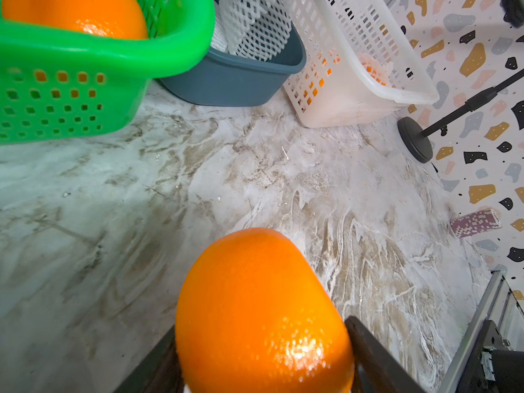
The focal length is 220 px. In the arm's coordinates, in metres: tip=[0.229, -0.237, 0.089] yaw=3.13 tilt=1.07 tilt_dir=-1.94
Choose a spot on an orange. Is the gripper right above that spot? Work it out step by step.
Orange: at (261, 313)
Spot straight below the gripper: (265, 329)
Error right in the image ≈ -0.018 m
Error up in the image ≈ 0.004 m
Image right, in the arm's axes = (cos(yaw), sin(yaw)) = (cos(3.13), sin(3.13)) = (-1.000, 0.012)
Image up, in the arm's axes = (-sin(yaw), cos(yaw)) = (-0.012, -1.000)
Move = error right * image right + error up * image up = -0.018 * (-1.000, 0.012) + 0.004 * (-0.012, -1.000) = (0.018, -0.004) m
Target = tip + move = (0.229, -0.237) + (0.018, -0.004) = (0.247, -0.241) m
Length of the move = sqrt(0.018^2 + (-0.004)^2) = 0.018 m
Lined up (within 0.02 m)? 0.018 < 0.02, so yes
